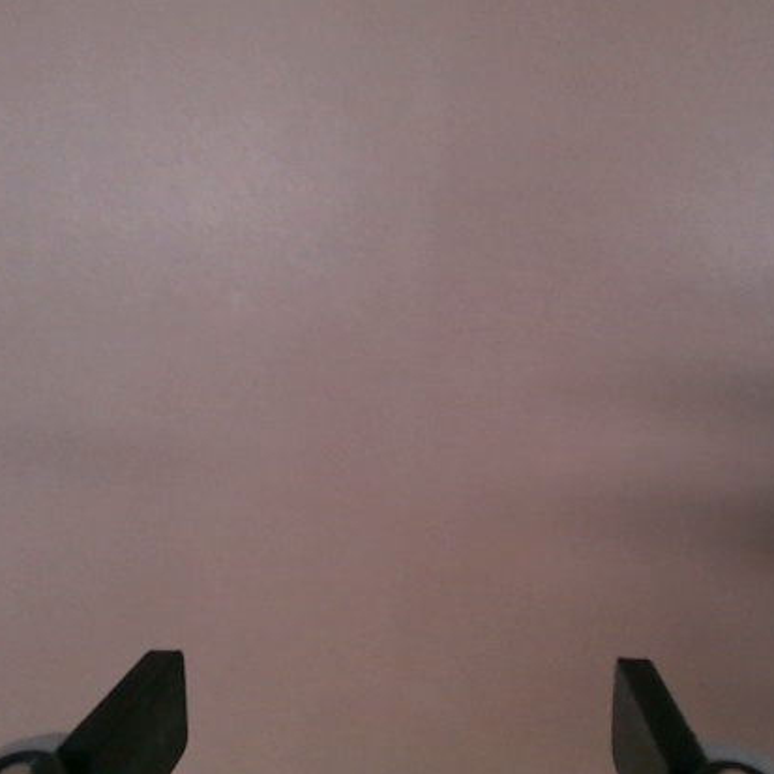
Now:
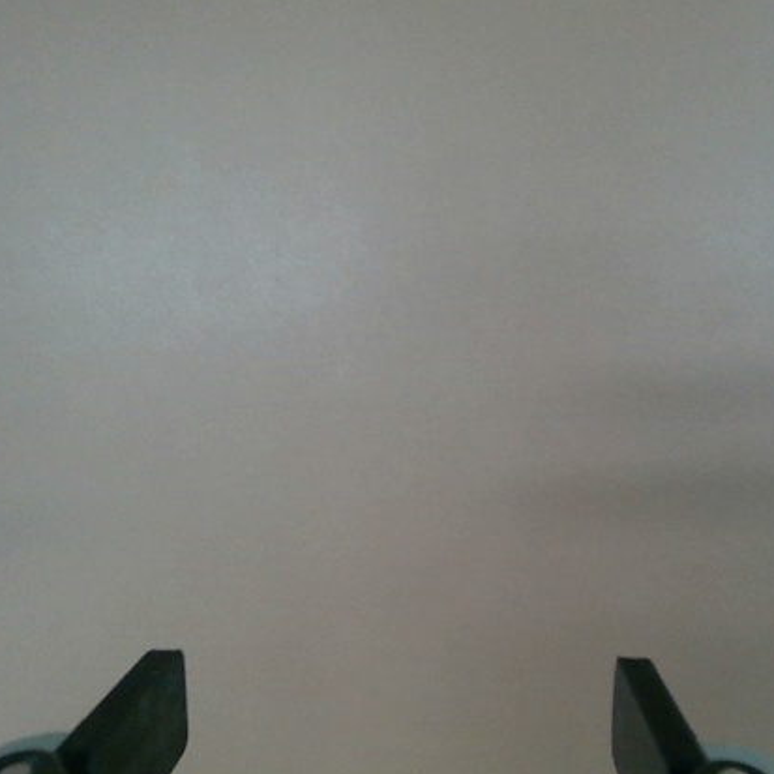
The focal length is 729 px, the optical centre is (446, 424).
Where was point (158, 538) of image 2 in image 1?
[21, 462]
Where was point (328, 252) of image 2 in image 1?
[233, 163]
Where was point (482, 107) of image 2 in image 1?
[422, 15]
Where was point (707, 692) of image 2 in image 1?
[602, 702]
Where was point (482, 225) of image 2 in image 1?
[408, 153]
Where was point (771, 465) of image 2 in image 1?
[703, 465]
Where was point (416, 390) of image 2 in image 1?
[317, 333]
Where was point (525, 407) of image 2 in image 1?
[436, 366]
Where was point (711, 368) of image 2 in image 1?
[649, 347]
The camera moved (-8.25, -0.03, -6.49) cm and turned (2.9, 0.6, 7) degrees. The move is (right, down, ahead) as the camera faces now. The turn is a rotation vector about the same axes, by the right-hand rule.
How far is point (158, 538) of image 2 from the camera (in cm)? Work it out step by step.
Match in image 1: (21, 462)
Lens distortion: small
Without the rotation = (21, 462) rotated by (-2.9, -0.6, -7) degrees = (18, 552)
Parallax in x = 18 − 158 = -140 px
Pixels from centre = 18 − 446 = -428 px
Depth = (focal length × move right − pixels from centre × move ahead) ÷ parallax = (729 × (-8.25) − (-428) × (-6.49)) ÷ (-140) = (-6014.25 − 2777.72) ÷ (-140) = -8791.97 ÷ (-140) = 62.8 cm
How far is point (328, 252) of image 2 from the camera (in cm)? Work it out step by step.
Match in image 1: (233, 163)
Lens distortion: small
Without the rotation = (233, 163) rotated by (-2.9, -0.6, -7) degrees = (200, 231)
Parallax in x = 200 − 328 = -128 px
Pixels from centre = 200 − 446 = -246 px
Depth = (focal length × move right − pixels from centre × move ahead) ÷ parallax = (729 × (-8.25) − (-246) × (-6.49)) ÷ (-128) = (-6014.25 − 1596.54) ÷ (-128) = -7610.79 ÷ (-128) = 59.5 cm
